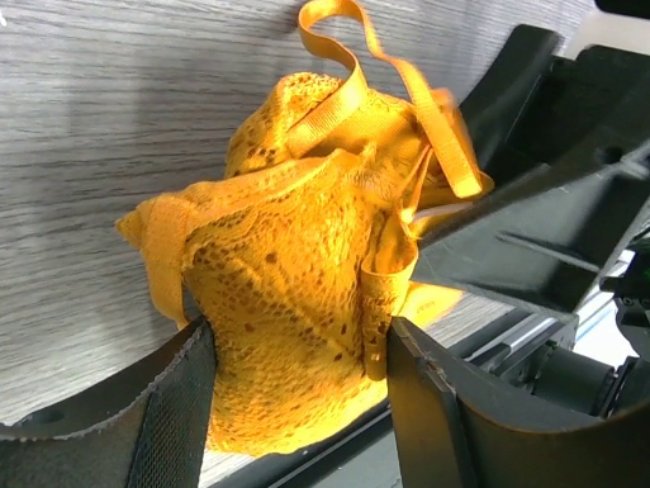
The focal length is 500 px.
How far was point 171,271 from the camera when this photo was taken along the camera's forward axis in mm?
120

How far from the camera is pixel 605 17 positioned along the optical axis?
0.223 metres

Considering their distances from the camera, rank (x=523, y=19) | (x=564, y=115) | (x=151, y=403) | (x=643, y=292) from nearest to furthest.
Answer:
(x=151, y=403)
(x=564, y=115)
(x=643, y=292)
(x=523, y=19)

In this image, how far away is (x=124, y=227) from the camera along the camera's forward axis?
129mm

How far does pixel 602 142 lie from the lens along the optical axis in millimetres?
175

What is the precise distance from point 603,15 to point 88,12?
0.211 meters

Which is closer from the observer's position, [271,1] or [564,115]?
[271,1]

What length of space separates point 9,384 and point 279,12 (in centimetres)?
14.7

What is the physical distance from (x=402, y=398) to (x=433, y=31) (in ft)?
0.623

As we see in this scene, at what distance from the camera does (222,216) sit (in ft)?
0.387

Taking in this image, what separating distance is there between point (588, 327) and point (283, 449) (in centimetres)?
57.2

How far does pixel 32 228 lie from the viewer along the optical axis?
0.133 metres

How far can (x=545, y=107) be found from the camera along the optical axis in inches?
8.65

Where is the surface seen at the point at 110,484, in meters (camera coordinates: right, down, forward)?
(-0.028, 0.032, 0.064)

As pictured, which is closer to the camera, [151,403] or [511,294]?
[151,403]

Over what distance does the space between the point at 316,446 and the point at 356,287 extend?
0.587ft

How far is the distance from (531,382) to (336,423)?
368 millimetres

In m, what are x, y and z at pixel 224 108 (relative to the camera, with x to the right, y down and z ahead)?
(-0.034, -0.046, 0.169)

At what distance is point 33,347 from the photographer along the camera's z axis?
0.140 m

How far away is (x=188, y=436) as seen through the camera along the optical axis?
4.18 inches

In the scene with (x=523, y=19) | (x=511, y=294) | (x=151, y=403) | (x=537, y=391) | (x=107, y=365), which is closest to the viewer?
(x=151, y=403)

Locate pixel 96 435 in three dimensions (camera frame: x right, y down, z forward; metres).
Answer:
(-0.029, 0.024, 0.061)

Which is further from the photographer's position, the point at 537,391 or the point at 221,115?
the point at 537,391
